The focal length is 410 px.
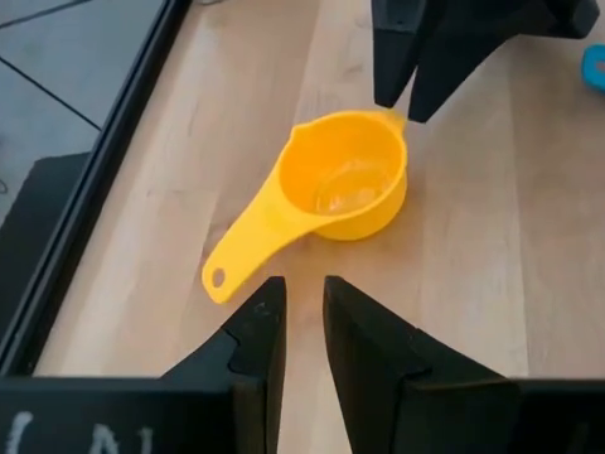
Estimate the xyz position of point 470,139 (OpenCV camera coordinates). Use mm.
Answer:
(98, -52, 250)

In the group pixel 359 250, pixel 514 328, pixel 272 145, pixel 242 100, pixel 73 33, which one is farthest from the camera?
pixel 73 33

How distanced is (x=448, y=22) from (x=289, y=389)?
21.4 centimetres

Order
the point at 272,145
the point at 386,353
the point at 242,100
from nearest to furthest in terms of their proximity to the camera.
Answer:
1. the point at 386,353
2. the point at 272,145
3. the point at 242,100

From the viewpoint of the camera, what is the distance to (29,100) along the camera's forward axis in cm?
236.2

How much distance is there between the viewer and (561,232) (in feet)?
0.68

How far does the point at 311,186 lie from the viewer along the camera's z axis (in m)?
0.25

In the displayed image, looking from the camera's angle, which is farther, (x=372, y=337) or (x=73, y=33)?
(x=73, y=33)

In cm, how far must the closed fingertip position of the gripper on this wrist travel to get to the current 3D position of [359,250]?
13.1

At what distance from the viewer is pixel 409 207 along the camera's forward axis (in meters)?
0.24

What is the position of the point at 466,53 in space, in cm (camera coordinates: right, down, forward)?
(8.5, -9.0, 22.0)

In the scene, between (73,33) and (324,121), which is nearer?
(324,121)

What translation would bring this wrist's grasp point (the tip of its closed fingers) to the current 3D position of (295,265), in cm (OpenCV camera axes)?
(-0.5, 0.3, 13.6)

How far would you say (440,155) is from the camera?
0.824 ft

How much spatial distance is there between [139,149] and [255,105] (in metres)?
0.11

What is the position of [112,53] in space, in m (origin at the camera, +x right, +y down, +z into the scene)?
(-1.085, -0.992, 2.242)

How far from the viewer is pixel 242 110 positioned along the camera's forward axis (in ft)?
1.08

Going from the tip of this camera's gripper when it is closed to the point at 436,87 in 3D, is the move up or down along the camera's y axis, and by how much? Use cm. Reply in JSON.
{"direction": "up", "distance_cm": 9.5}

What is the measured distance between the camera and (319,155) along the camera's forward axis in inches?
9.90

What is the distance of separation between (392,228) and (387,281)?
0.106 ft

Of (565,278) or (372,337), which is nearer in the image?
(372,337)

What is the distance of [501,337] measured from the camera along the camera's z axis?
19.4 centimetres

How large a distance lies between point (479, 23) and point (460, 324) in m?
0.15

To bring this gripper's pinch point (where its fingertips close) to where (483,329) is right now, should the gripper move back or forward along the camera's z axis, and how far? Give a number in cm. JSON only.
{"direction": "forward", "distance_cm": 8.8}

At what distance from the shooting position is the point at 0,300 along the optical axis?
1.66 metres

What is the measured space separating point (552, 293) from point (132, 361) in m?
0.23

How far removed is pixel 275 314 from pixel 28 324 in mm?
273
